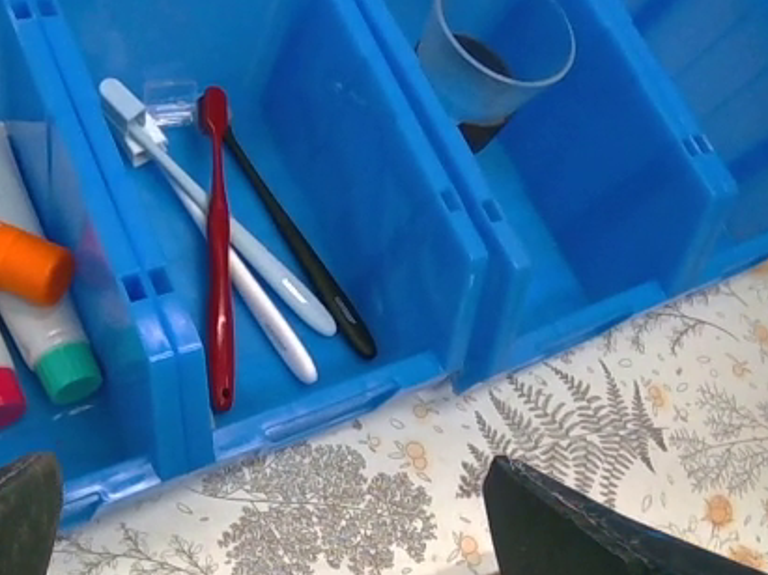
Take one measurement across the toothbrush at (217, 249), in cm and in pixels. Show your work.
True size ≈ 18.3 cm
Endpoints: (212, 86), (222, 409)
Size in the image = √((222 - 212)² + (409 - 86)²) = 323 px
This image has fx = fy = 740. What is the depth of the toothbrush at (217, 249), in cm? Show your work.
Depth = focal length · true size / size in the image = 740 · 18.3 / 323 = 41.9 cm
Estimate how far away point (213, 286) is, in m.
0.390
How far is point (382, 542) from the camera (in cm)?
39.3
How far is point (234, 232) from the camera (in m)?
0.407
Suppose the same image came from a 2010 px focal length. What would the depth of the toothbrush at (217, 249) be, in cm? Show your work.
Depth = focal length · true size / size in the image = 2010 · 18.3 / 323 = 113.9 cm
